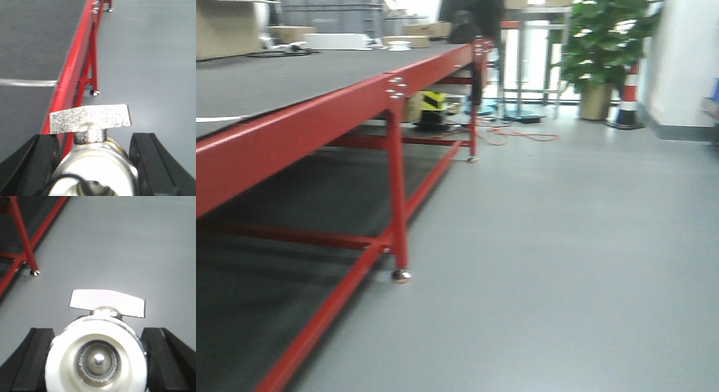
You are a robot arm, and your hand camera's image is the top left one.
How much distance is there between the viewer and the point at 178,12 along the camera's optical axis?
2.17 metres

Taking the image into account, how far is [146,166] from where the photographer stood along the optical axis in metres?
0.09

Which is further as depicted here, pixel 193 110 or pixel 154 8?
pixel 154 8

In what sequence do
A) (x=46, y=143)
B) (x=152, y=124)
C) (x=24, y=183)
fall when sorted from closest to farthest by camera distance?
1. (x=24, y=183)
2. (x=46, y=143)
3. (x=152, y=124)

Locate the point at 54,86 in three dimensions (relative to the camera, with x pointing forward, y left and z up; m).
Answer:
(0.611, 0.134, 0.036)

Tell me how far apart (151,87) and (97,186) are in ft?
5.13

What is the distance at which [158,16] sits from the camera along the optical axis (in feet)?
7.12

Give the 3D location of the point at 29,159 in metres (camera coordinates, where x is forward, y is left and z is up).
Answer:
(0.104, 0.035, -0.032)

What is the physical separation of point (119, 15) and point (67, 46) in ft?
5.93

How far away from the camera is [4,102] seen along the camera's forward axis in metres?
0.58

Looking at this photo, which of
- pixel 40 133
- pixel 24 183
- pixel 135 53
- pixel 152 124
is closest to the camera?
pixel 24 183

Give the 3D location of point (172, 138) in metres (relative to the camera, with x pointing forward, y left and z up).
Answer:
(1.347, -0.480, -0.260)

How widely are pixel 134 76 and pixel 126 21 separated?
829 millimetres

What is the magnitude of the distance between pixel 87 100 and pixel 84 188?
4.781ft

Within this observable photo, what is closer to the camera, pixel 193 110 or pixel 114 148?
pixel 114 148

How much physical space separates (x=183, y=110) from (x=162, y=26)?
1.03 metres

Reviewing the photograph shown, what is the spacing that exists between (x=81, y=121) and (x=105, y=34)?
211.4cm

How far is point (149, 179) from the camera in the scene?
8.5cm

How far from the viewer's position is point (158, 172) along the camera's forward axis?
89 millimetres

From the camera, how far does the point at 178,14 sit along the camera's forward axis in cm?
214.7

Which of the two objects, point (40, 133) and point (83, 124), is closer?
point (83, 124)

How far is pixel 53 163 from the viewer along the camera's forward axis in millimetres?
112

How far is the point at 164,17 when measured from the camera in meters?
2.14
